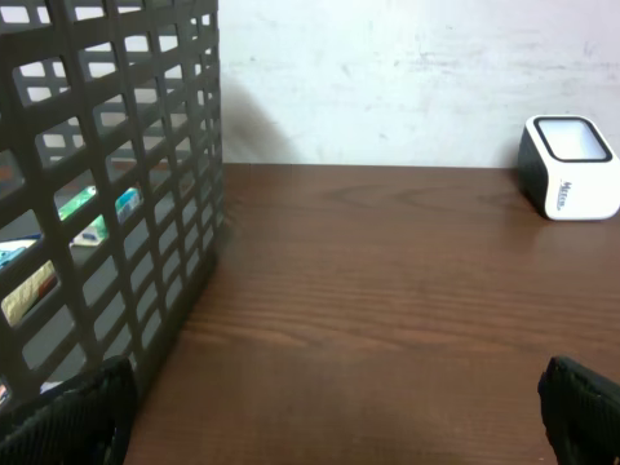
What lateral correction lines the TCP up with the grey basket seen at (x=29, y=128)?
Left: 10.6 cm.

vertical gripper-frame offset to the grey basket seen at (x=29, y=128)?
Up: 4.1 cm.

How far forward along the approach axis does the grey basket seen at (x=29, y=128) sit relative to the gripper's fingertips?
7.5 cm.

